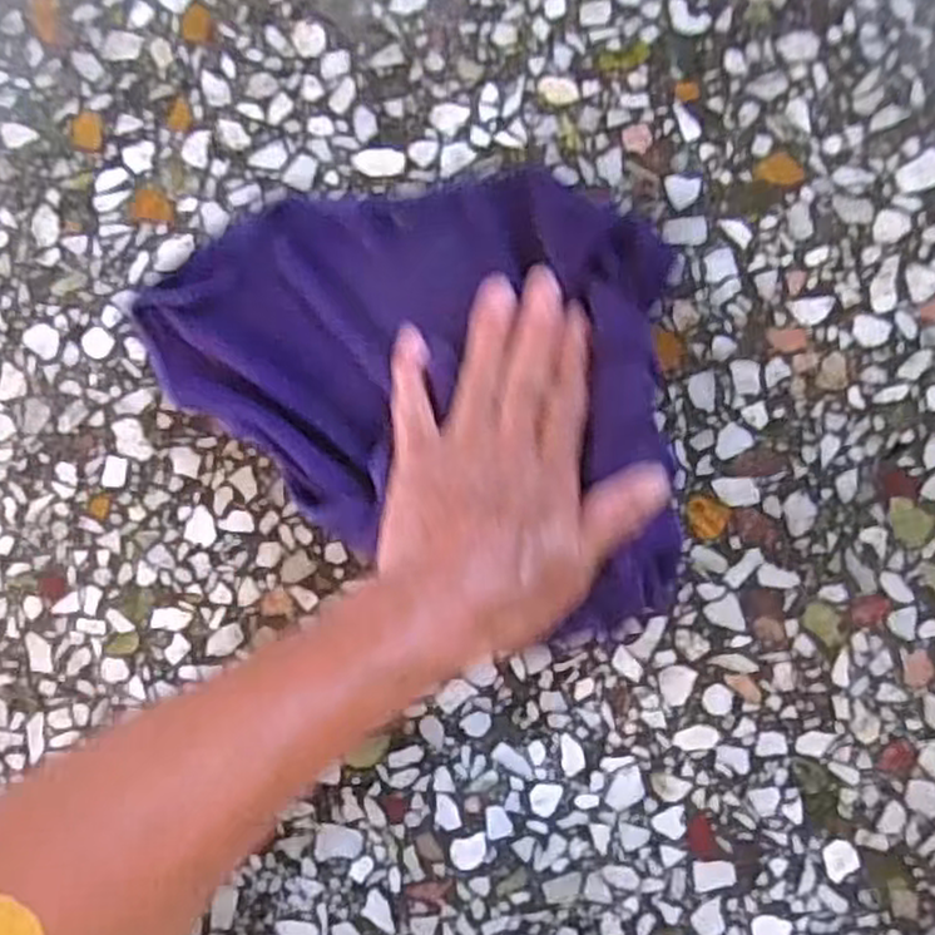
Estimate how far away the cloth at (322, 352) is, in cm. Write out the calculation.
Opposite edges: (150, 363), (658, 363)
Physical span ≈ 22.8 cm
Span in pixels = 658 - 150 = 508 px
Focal length ≈ 910 px
Depth = focal length · physical span / span in pixels = 910 · 22.8 / 508 = 40.8 cm
